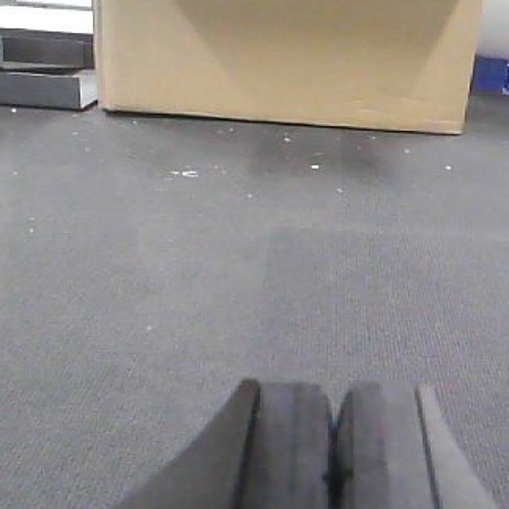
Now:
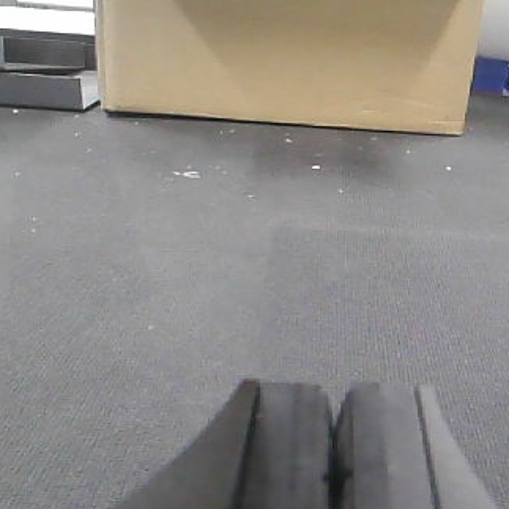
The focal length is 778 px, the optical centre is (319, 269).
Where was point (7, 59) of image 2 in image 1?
[5, 58]
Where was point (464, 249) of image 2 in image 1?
[463, 249]
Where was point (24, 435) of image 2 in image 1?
[21, 437]
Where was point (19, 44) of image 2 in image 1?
[18, 44]
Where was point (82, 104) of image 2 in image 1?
[80, 104]
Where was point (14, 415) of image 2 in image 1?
[12, 416]
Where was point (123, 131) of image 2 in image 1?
[122, 130]
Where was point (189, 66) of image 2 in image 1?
[188, 66]
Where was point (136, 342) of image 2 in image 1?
[134, 343]
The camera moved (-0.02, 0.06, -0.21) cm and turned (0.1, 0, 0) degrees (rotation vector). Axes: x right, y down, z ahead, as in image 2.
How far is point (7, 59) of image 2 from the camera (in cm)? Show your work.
In image 1: (5, 58)
Lens distortion: small
Corrected for the turn = (5, 58) rotated by (-0.1, 0, 0) degrees = (5, 59)
Shift in x = 5 - 7 = -2 px, too small to triangulate
Estimated depth ~ 90.5 cm
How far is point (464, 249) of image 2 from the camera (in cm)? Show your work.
In image 1: (463, 249)
Lens distortion: small
Corrected for the turn = (463, 249) rotated by (-0.1, 0, 0) degrees = (463, 250)
Shift in x = 463 - 464 = -1 px, too small to triangulate
Estimated depth ~ 59.5 cm
